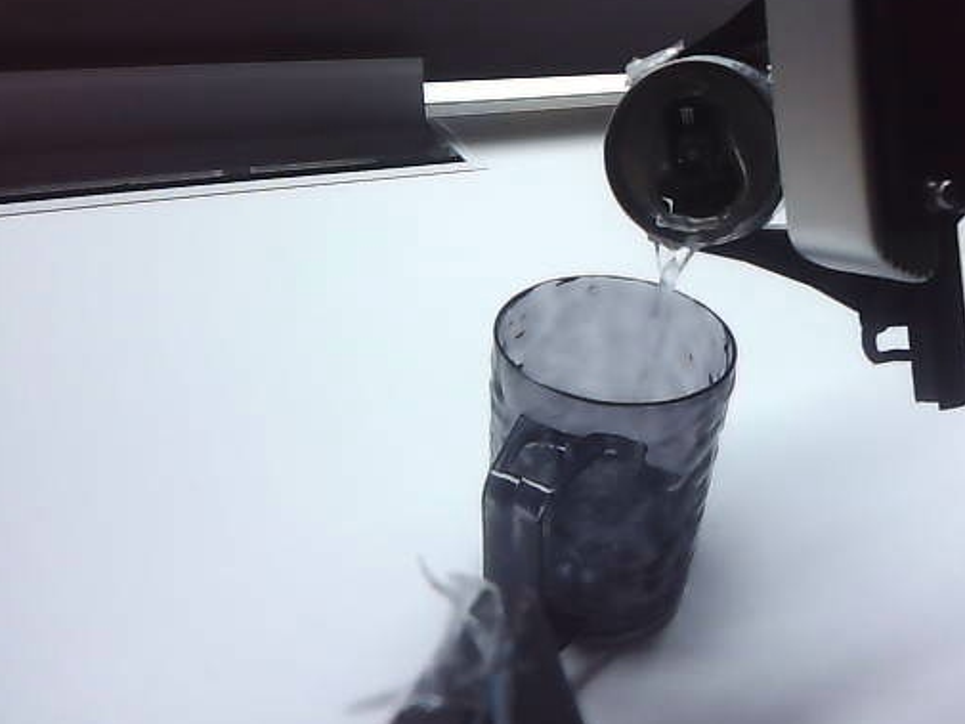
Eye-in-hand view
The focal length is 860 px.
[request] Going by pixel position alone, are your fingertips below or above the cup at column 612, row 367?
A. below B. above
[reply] A.
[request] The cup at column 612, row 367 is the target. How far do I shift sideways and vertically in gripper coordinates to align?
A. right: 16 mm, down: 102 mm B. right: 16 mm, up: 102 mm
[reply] A.
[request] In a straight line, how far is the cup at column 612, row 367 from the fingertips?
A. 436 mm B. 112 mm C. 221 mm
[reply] C.
